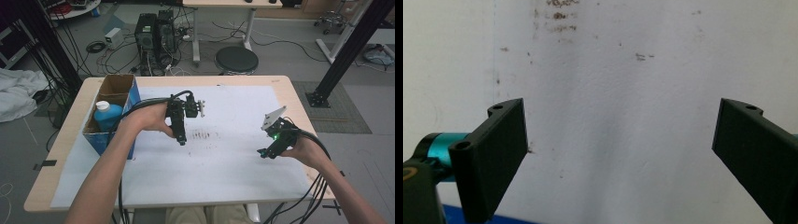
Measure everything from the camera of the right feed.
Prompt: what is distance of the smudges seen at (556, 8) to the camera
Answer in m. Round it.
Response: 0.21

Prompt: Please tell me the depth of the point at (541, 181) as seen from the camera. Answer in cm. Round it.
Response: 26

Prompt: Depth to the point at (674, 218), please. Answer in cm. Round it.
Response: 25

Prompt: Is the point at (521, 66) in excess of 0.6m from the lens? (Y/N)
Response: N

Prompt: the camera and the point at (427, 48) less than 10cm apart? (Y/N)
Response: N

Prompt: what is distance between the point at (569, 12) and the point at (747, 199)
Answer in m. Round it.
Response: 0.25

